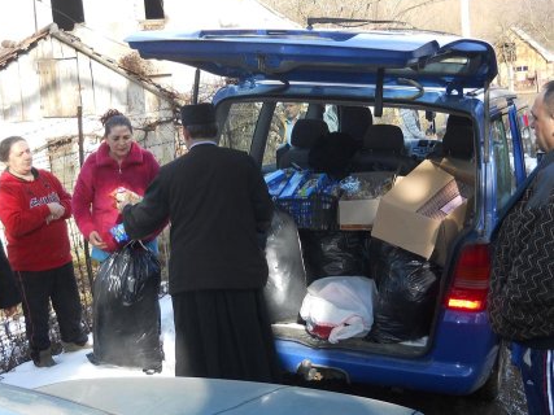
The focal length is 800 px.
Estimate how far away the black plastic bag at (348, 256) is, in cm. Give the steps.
Edge pixels: (321, 252), (369, 252)
Actual span ≈ 29.0 cm
Span in the image = 369 - 321 = 48 px
Depth = focal length · actual span / span in the image = 800 · 29.0 / 48 = 483.3 cm
